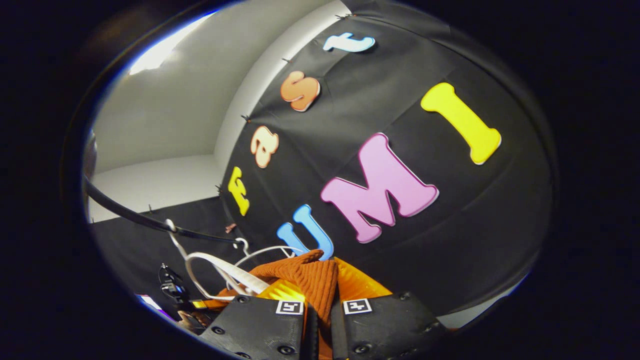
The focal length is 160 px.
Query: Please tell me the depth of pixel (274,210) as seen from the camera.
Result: about 80.1 centimeters
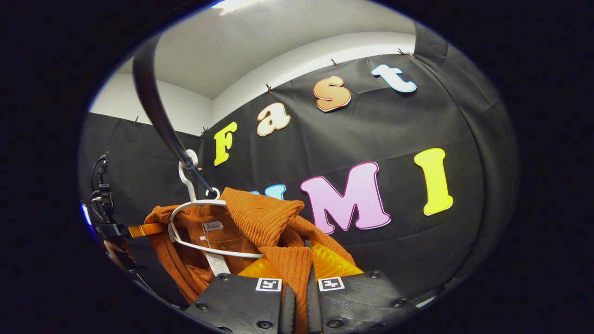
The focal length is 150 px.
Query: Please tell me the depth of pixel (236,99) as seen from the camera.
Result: about 151.8 centimeters
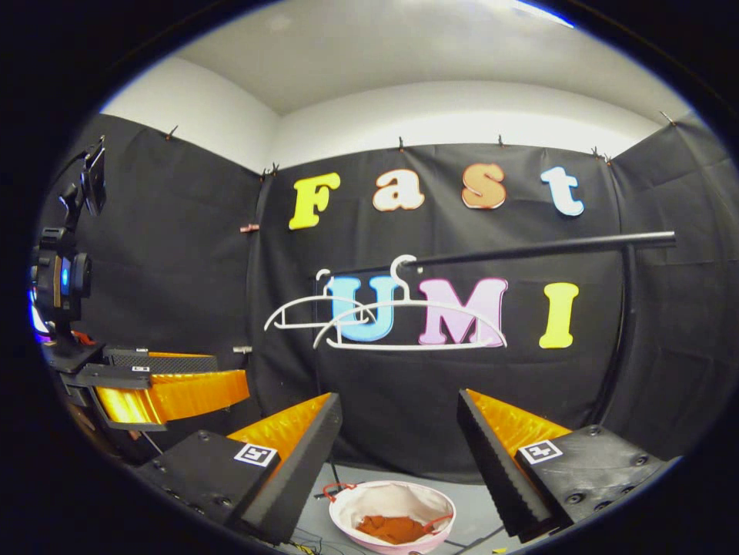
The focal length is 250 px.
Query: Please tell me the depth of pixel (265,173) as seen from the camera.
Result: about 130.1 centimeters
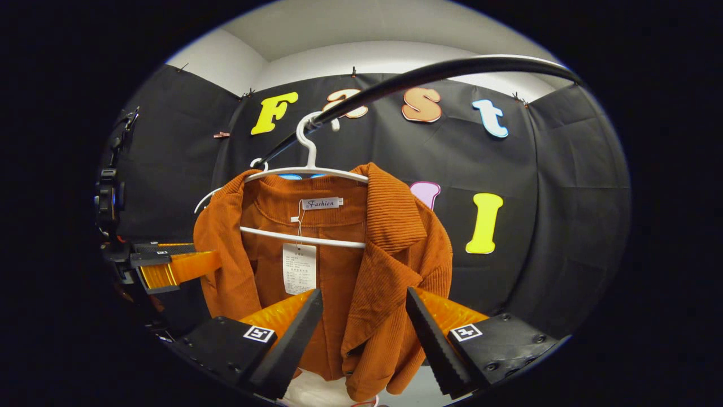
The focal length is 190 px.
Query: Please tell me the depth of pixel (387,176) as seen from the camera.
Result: about 21.9 centimeters
